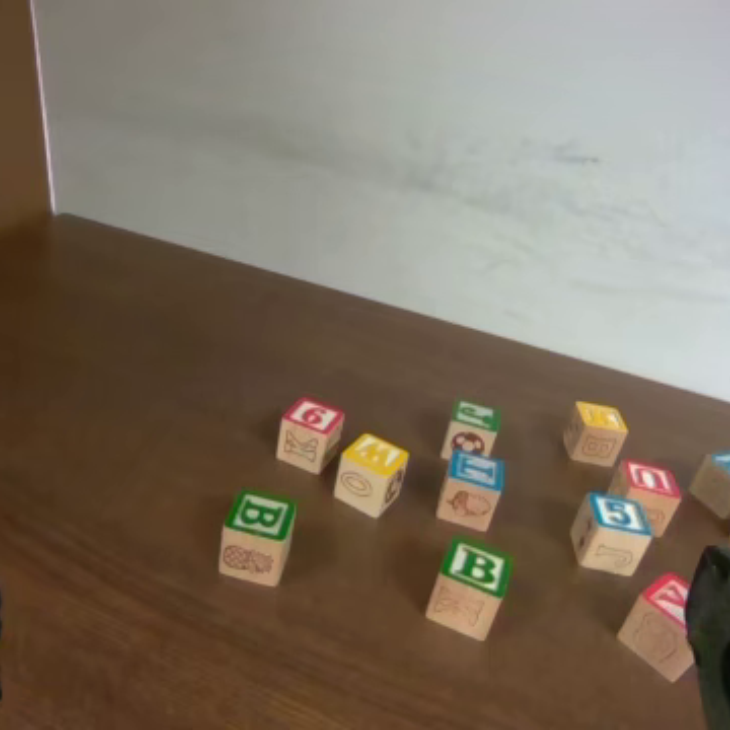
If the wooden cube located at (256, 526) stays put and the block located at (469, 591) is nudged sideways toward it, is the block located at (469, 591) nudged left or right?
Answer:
Left.
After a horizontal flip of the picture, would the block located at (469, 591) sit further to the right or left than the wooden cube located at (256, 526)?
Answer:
Left.
